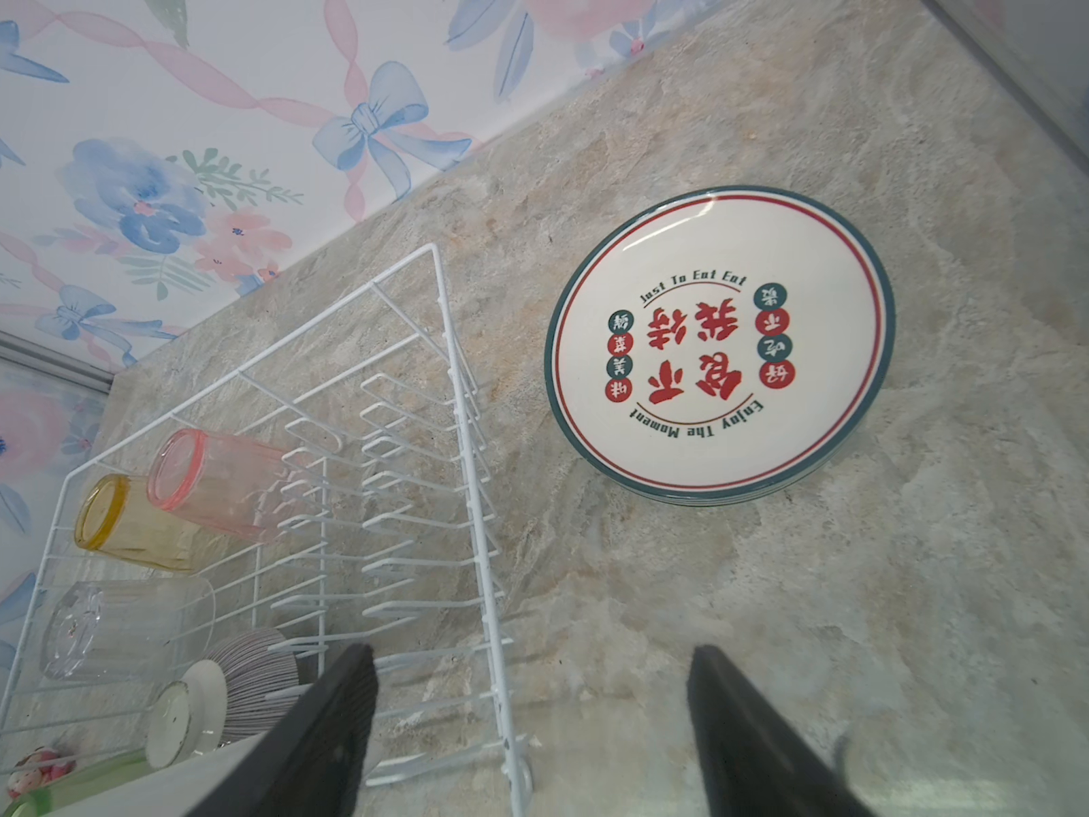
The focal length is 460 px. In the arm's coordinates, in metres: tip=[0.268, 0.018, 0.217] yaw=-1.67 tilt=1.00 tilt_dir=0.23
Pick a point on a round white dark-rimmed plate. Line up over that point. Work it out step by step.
Round white dark-rimmed plate: at (717, 359)
Where the gripper would land: (686, 652)
Offset right in the image ≈ 0.047 m
Offset up in the image ≈ 0.157 m
Image right, in the arm's axes = (cos(yaw), sin(yaw)) = (cos(-1.67), sin(-1.67)) = (-0.099, -0.995)
Image up, in the arm's axes = (-sin(yaw), cos(yaw)) = (0.995, -0.099)
Move = offset right × image right + offset up × image up = 0.047 × (-0.099, -0.995) + 0.157 × (0.995, -0.099) = (0.152, -0.062) m
New position = tip + move = (0.268, 0.018) + (0.152, -0.062) = (0.420, -0.044) m
Length of the move = √(0.152² + (-0.062)²) = 0.164 m
Lined up before the move (within 0.02 m)? 0.164 ≥ 0.02, so no
